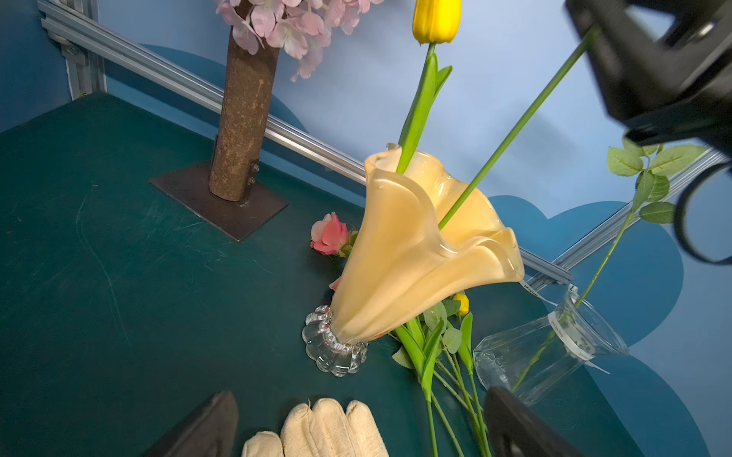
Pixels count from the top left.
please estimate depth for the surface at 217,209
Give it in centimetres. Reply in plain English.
Along the camera's viewing axis, the surface at 217,209 is 35.8 centimeters out.
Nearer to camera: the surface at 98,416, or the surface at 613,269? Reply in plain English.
Between the surface at 98,416 and the surface at 613,269, the lens is nearest to the surface at 98,416.
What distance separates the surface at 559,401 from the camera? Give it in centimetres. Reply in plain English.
The surface at 559,401 lies at roughly 47.4 centimeters from the camera.
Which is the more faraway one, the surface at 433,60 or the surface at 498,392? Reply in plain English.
In terms of distance to the camera, between the surface at 433,60 and the surface at 498,392 the larger belongs to the surface at 433,60.
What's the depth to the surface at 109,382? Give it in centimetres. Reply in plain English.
The distance from the camera to the surface at 109,382 comes out to 20.0 centimeters.
